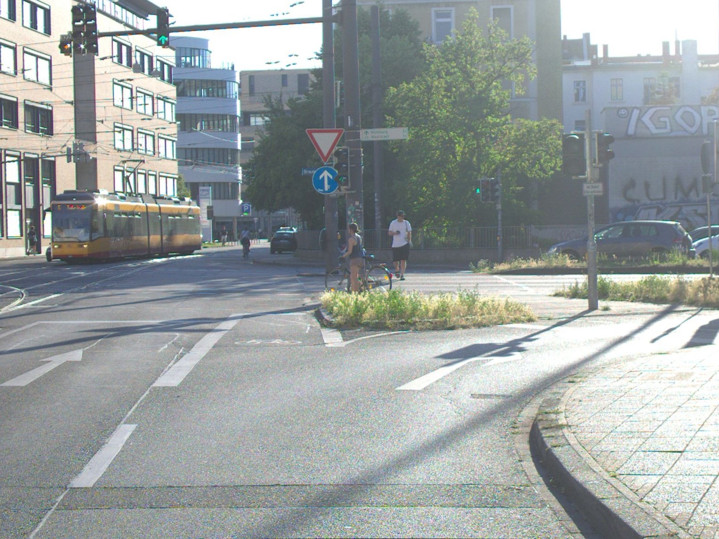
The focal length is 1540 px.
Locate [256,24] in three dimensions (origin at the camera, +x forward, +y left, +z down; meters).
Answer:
(33.74, 2.26, -5.33)

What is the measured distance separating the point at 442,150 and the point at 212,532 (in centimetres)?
5307

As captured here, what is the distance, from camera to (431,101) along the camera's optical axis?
60.0 metres

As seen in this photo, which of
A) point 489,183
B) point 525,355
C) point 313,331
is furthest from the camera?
point 489,183

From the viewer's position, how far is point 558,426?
11417mm

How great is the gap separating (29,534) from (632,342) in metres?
13.6

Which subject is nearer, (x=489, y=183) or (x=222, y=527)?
(x=222, y=527)

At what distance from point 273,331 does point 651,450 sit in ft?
43.3

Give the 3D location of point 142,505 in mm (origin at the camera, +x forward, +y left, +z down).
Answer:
(8661, 1219, 1319)

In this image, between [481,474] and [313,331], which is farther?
[313,331]

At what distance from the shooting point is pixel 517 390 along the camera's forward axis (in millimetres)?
14692

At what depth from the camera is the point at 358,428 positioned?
1210 centimetres

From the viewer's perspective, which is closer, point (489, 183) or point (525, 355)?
point (525, 355)

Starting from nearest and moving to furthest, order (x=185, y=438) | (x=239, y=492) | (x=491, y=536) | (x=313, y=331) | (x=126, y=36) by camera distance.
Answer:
(x=491, y=536) → (x=239, y=492) → (x=185, y=438) → (x=313, y=331) → (x=126, y=36)

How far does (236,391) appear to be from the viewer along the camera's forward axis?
14.6m

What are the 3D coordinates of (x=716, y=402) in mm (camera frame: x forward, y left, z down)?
(12418, -2880, 1068)

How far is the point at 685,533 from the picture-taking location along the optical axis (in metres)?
7.21

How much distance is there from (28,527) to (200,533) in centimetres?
94

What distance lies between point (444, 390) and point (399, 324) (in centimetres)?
827

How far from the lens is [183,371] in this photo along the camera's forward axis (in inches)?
657

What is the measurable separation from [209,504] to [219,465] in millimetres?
1461

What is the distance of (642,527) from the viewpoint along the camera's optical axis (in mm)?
7436

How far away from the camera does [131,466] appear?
998 centimetres
